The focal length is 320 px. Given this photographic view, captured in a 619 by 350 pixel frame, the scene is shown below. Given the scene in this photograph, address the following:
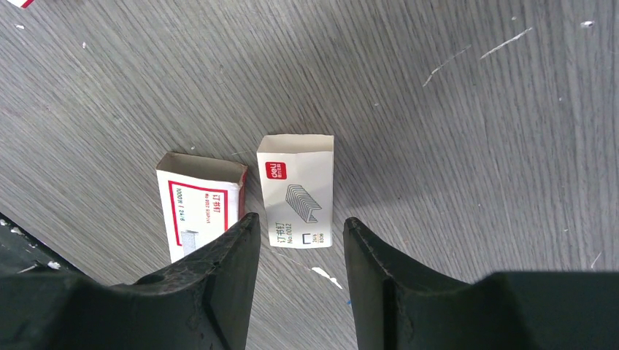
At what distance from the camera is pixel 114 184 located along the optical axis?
16.3 cm

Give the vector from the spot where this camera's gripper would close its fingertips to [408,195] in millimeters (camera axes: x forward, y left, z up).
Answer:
(4, -53, 10)

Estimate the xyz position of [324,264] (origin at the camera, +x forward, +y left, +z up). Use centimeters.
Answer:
(18.8, -1.1, -5.1)

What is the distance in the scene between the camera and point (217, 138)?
142 mm

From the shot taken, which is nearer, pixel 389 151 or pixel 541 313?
pixel 541 313

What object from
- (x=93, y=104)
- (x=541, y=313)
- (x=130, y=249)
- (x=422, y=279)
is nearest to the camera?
(x=541, y=313)

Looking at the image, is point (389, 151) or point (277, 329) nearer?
point (389, 151)

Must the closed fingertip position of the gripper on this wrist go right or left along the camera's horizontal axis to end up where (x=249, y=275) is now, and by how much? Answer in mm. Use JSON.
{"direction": "left", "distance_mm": 18}

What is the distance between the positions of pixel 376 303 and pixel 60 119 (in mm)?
156

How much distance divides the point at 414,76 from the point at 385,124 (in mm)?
22

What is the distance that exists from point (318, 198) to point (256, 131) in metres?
0.040

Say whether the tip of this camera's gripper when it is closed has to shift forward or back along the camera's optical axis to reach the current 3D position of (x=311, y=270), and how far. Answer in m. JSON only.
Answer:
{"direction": "forward", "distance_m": 0.044}

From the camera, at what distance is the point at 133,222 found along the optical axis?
179 mm

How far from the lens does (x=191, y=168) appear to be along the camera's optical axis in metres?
0.141

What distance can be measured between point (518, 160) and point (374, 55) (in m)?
0.081

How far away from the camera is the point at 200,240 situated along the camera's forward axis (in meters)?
0.158

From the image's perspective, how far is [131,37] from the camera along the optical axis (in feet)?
0.389

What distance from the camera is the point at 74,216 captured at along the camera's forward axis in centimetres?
18.0

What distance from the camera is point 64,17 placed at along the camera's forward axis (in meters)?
0.116

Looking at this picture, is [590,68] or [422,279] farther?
[590,68]

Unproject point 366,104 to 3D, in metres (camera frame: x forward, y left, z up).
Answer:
(0.128, -0.024, 0.030)

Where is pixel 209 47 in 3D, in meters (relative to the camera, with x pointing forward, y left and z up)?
(0.119, 0.037, 0.050)

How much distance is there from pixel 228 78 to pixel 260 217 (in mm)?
76

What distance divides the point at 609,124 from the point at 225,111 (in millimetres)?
156

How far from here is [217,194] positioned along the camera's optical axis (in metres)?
0.139

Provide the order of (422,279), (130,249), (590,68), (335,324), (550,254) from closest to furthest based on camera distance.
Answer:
(422,279) < (590,68) < (550,254) < (130,249) < (335,324)

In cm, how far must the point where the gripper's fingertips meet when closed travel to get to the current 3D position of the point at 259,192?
2.5
